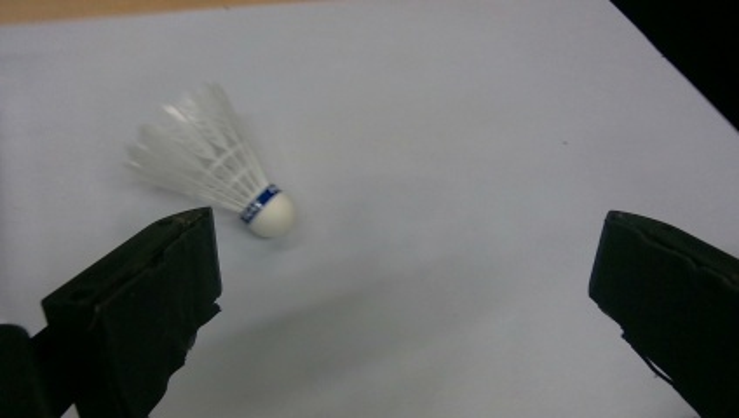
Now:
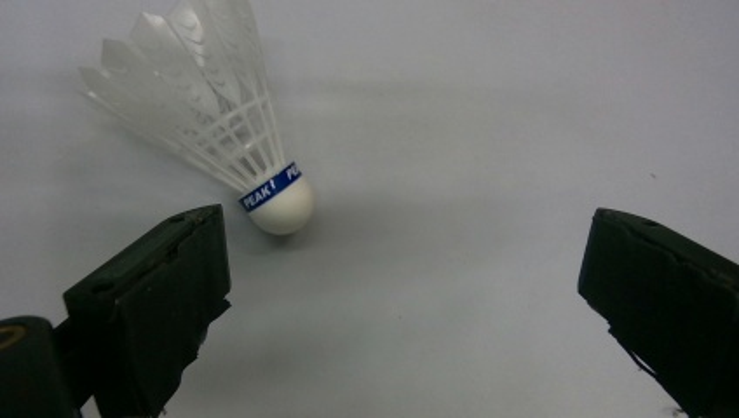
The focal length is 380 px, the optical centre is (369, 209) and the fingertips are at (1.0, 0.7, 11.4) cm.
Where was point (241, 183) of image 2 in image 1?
[239, 204]
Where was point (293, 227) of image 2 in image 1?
[281, 230]
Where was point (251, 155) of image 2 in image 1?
[242, 182]
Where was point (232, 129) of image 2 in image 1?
[226, 166]
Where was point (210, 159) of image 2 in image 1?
[216, 191]
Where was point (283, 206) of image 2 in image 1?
[271, 214]
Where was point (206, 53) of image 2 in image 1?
[201, 121]
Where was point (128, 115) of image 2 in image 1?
[157, 172]
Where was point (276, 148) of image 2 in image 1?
[259, 175]
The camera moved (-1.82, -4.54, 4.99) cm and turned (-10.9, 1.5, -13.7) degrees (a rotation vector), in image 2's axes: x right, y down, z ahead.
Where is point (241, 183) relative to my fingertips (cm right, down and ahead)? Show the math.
Match in image 1: (239, 204)
Lens distortion: small
Without the rotation = (239, 204) rotated by (10.9, -1.5, 13.7) degrees = (238, 97)
Disparity in y = 97 - 183 = -86 px
Pixels from centre = 97 - 209 = -112 px
Depth = (focal length * move down - pixels from centre * move ahead) / disparity = (380 * (-4.54) - (-112) * 4.99) / (-86) = (-1725.2 - (-558.88)) / (-86) = -1166.32 / (-86) = 13.6 cm
Right of the camera = (x - centre x) * depth / focal length = (241 - 369) * 13.6 / 380 = -4.6 cm
Down from the camera = (y - centre y) * depth / focal length = (183 - 209) * 13.6 / 380 = -0.9 cm
Offset = (right, down, depth) - fingertips = (-4.6, -0.9, 13.6) - (1.0, 0.7, 11.4) = (-5.6, -1.6, 2.2) cm
Between the fingers? no
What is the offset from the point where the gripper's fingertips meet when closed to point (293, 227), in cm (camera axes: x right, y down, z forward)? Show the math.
Match in image 1: (281, 230)
Lens distortion: small
Without the rotation = (281, 230) rotated by (10.9, -1.5, 13.7) degrees = (276, 135)
Disparity in y = 135 - 227 = -92 px
Pixels from centre = 135 - 209 = -74 px
Depth = (focal length * move down - pixels from centre * move ahead) / disparity = (380 * (-4.54) - (-74) * 4.99) / (-92) = (-1725.2 - (-369.26)) / (-92) = -1355.94 / (-92) = 14.7 cm
Right of the camera = (x - centre x) * depth / focal length = (293 - 369) * 14.7 / 380 = -2.9 cm
Down from the camera = (y - centre y) * depth / focal length = (227 - 209) * 14.7 / 380 = 0.7 cm
Offset = (right, down, depth) - fingertips = (-2.9, 0.7, 14.7) - (1.0, 0.7, 11.4) = (-3.9, 0.0, 3.3) cm
Between the fingers? no
